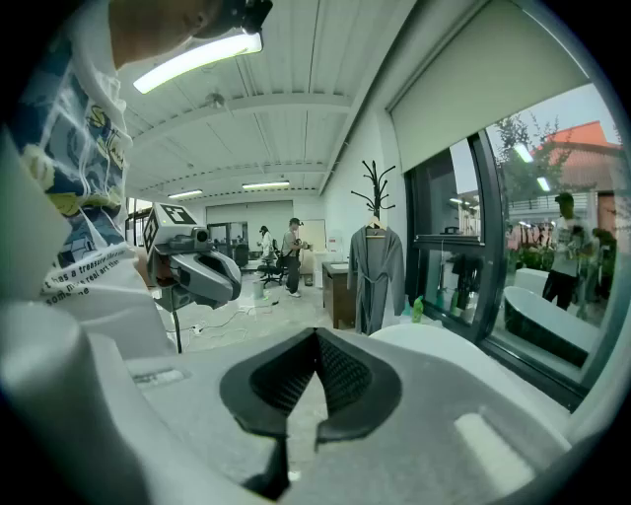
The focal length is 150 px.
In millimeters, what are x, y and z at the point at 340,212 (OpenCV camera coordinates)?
(474, -804, 2948)

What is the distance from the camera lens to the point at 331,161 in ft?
9.01

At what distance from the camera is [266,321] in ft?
6.15

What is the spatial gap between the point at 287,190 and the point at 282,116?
119.11 inches

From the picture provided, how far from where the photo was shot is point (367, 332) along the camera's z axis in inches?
42.75

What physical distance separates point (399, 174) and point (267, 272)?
3.23 meters

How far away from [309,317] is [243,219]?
4013mm

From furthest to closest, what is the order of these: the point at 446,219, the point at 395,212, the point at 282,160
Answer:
the point at 282,160
the point at 395,212
the point at 446,219

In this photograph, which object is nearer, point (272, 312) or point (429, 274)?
point (429, 274)

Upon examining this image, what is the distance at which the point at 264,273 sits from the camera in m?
3.57

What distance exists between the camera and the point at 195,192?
10.332ft

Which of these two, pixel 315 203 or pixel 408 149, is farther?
pixel 315 203

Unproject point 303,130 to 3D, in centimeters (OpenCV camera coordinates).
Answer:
(-22.8, -194.5, 198.5)

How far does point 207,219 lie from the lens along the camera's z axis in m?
4.44

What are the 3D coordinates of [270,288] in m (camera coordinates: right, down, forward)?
(-1.059, 0.829, 3.226)

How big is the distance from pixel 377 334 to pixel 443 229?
964mm

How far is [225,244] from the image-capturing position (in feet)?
15.16

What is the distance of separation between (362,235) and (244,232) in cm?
447.0

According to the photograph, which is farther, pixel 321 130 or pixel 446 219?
pixel 321 130

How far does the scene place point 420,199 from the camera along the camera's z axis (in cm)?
116.1

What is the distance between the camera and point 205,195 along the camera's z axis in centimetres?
426.3

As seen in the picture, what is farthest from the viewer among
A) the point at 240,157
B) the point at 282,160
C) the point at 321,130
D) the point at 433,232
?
the point at 282,160

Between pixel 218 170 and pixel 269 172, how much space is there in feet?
4.21
